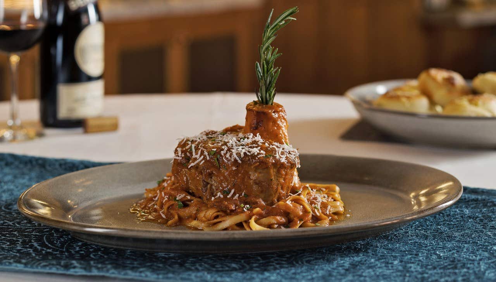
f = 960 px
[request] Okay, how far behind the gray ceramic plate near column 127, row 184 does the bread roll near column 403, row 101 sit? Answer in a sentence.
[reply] I'd say 189 mm.
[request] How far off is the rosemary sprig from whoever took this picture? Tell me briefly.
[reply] Maybe 741 mm.
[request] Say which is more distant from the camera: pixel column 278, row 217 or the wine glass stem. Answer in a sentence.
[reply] The wine glass stem is further away.
